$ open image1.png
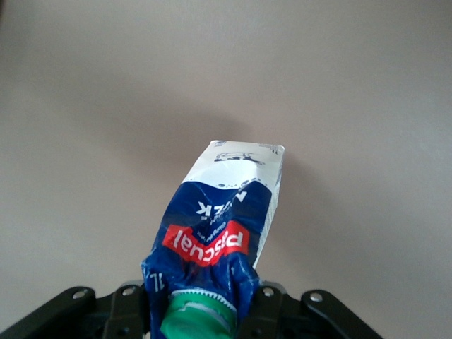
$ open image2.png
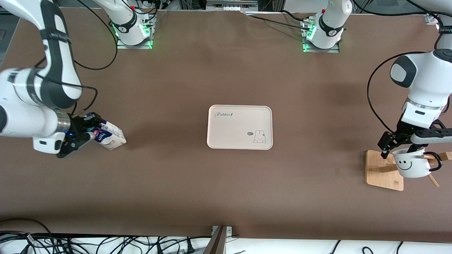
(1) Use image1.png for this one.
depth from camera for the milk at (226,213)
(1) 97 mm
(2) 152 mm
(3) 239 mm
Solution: (2)
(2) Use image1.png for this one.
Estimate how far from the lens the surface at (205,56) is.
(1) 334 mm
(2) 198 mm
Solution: (1)
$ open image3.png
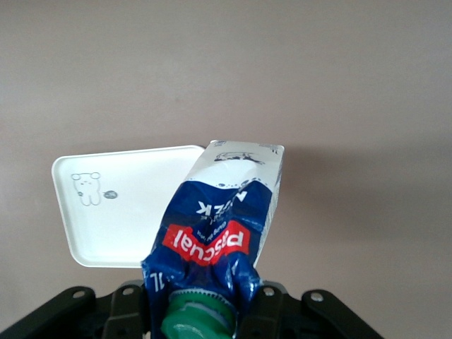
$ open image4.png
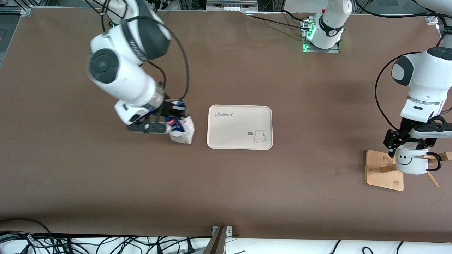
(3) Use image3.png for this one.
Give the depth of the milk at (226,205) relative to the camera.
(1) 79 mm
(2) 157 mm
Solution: (2)
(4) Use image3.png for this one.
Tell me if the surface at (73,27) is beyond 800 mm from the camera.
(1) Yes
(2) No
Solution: (2)
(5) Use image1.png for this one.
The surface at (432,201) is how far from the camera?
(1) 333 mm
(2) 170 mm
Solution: (1)
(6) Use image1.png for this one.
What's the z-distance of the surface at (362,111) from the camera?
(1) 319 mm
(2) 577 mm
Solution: (1)
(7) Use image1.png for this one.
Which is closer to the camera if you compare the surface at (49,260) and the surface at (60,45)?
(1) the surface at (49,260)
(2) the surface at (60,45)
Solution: (2)
